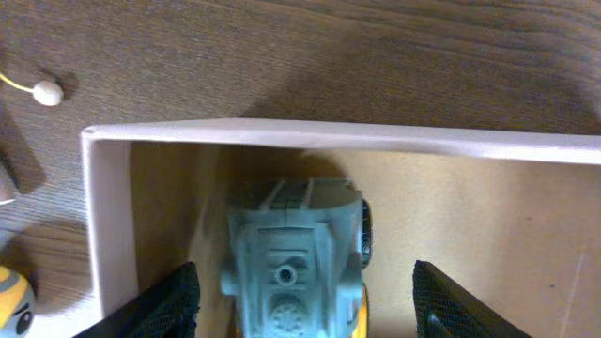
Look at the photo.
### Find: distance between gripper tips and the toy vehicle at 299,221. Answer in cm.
2.0 cm.

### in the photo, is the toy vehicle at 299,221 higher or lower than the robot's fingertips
Higher.

